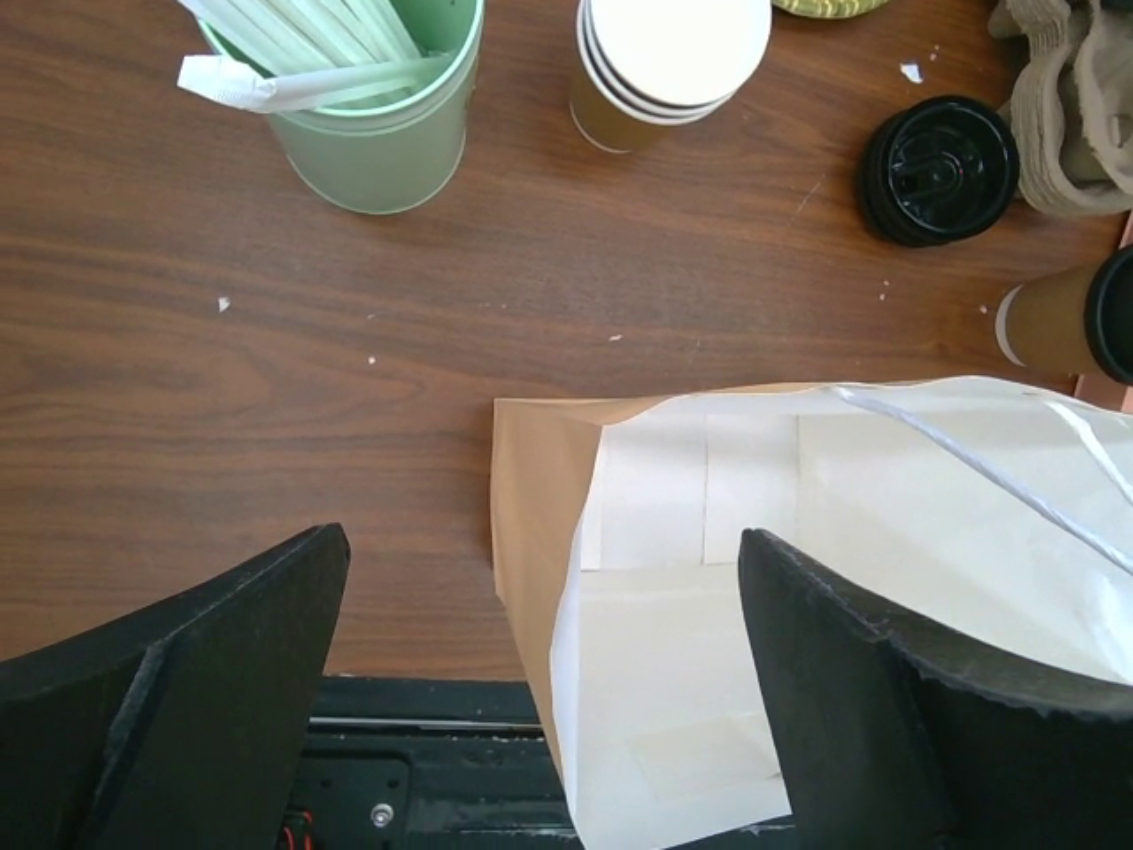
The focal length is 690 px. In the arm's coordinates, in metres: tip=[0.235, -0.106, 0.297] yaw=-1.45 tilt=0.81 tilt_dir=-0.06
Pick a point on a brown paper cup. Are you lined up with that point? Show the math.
Brown paper cup: pixel (1068, 319)
Spot straight below the gripper: (468, 447)
Error right in the image: about 0.369 m
Error up in the image: about 0.083 m
Image right, in the arm's axes = (cos(yaw), sin(yaw)) = (cos(-1.45), sin(-1.45)) = (0.121, -0.993)
Image up, in the arm's axes = (-sin(yaw), cos(yaw)) = (0.993, 0.121)
Move = error right * image right + error up * image up = 0.369 * (0.121, -0.993) + 0.083 * (0.993, 0.121) = (0.127, -0.356) m
Target = tip + move = (0.235, -0.106) + (0.127, -0.356) = (0.362, -0.462) m
Length of the move = sqrt(0.127^2 + (-0.356)^2) = 0.378 m
Lined up (within 0.02 m)? 0.378 >= 0.02, so no
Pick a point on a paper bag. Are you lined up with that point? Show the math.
Paper bag: pixel (969, 500)
Spot straight below the gripper: (468, 447)
Error right in the image: about 0.213 m
Error up in the image: about -0.013 m
Image right, in the arm's axes = (cos(yaw), sin(yaw)) = (cos(-1.45), sin(-1.45)) = (0.121, -0.993)
Image up, in the arm's axes = (-sin(yaw), cos(yaw)) = (0.993, 0.121)
Move = error right * image right + error up * image up = 0.213 * (0.121, -0.993) + (-0.013) * (0.993, 0.121) = (0.013, -0.213) m
Target = tip + move = (0.235, -0.106) + (0.013, -0.213) = (0.248, -0.319) m
Length of the move = sqrt(0.013^2 + (-0.213)^2) = 0.213 m
Lined up (within 0.02 m)? 0.213 >= 0.02, so no
